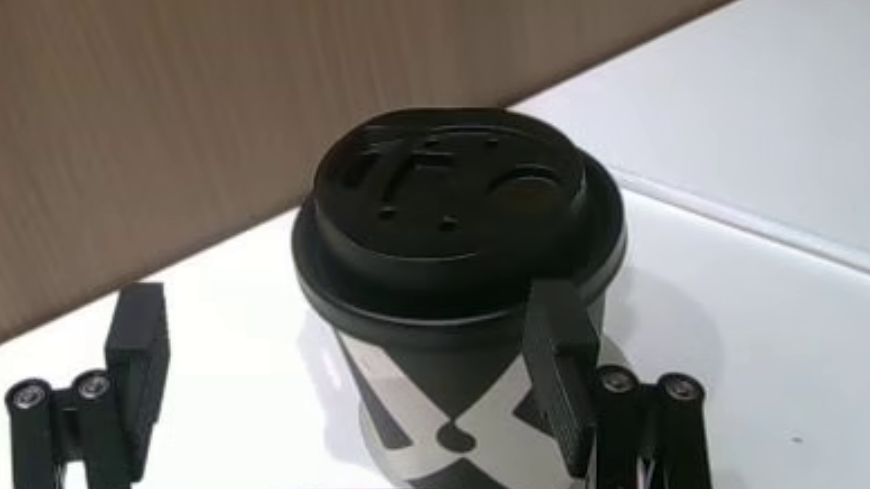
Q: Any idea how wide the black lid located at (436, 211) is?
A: About 8.1 centimetres
